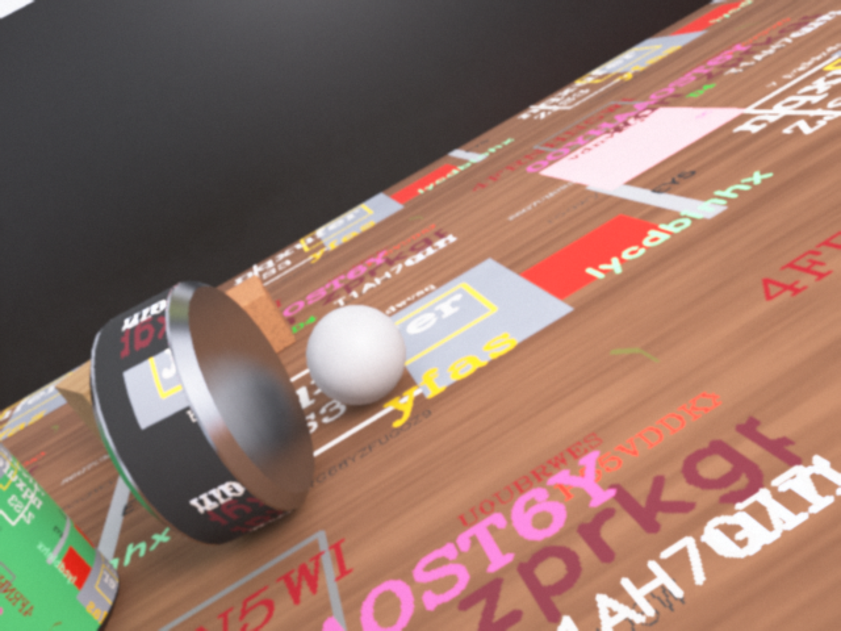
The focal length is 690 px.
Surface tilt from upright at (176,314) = 41 deg
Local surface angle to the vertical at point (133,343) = 63 deg
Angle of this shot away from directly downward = 68 deg
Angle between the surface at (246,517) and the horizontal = 57 deg
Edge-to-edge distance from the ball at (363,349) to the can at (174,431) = 0.7 cm
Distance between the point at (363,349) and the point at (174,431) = 8.3 cm
